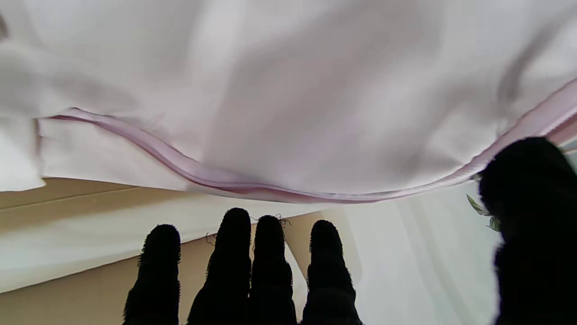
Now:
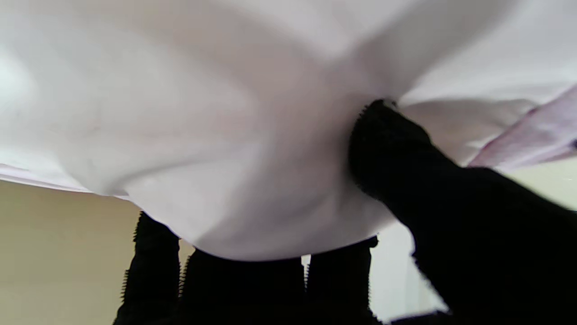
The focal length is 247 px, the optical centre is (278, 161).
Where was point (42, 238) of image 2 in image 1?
out of view
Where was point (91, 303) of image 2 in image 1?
out of view
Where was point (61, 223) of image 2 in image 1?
out of view
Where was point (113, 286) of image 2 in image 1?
out of view
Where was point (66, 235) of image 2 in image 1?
out of view
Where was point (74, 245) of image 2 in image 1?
out of view
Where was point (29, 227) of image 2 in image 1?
out of view
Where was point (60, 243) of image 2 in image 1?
out of view
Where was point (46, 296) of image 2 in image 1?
out of view
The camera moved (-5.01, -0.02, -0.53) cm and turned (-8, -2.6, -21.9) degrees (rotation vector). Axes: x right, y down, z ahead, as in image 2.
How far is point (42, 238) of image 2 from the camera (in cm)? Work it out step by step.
In image 1: out of view, so can't triangulate
Estimated depth ≈ 21.6 cm
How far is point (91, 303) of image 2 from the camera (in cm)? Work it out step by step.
In image 1: out of view, so can't triangulate
Estimated depth ≈ 23.0 cm
